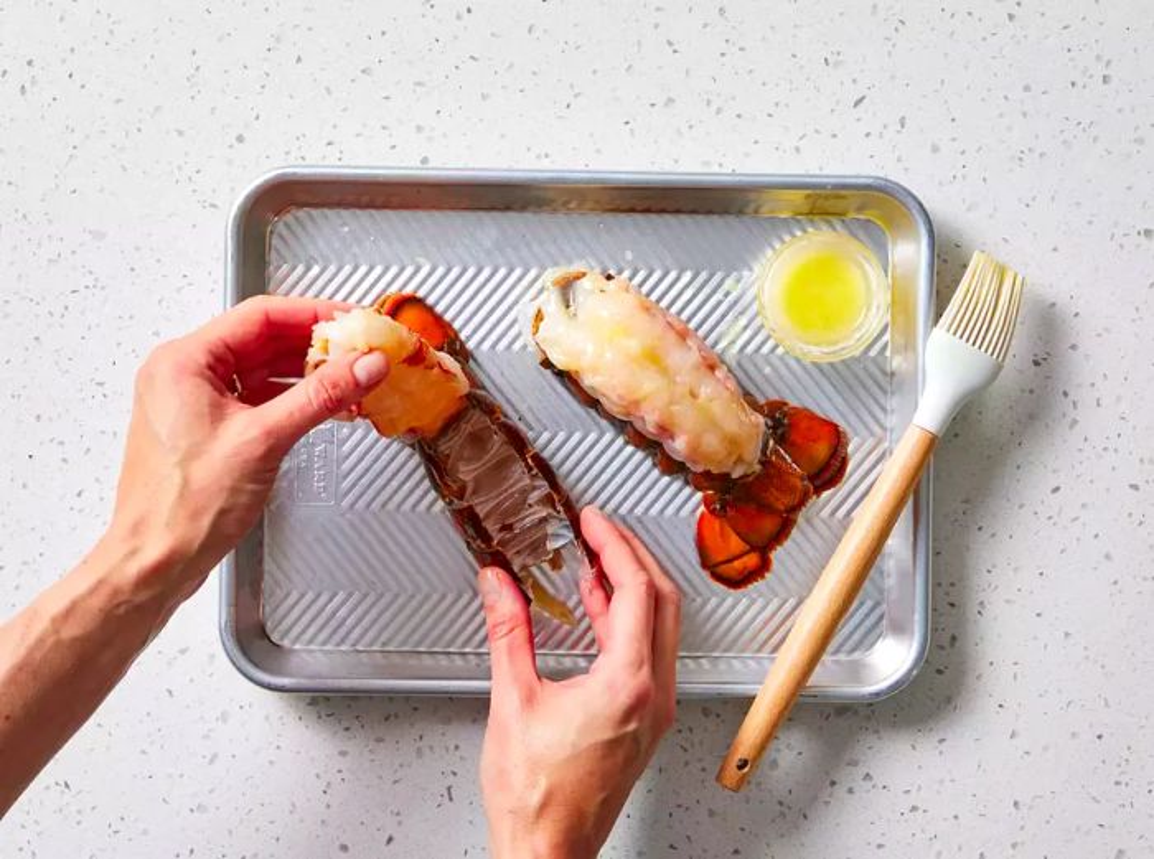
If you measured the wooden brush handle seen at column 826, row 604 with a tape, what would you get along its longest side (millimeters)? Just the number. 181
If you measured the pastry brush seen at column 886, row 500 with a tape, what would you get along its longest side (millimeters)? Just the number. 264
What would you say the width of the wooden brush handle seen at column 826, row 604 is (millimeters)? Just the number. 17
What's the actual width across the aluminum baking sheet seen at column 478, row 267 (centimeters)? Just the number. 22.9
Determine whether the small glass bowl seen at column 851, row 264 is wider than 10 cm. no
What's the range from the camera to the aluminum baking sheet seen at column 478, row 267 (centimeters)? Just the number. 85.1
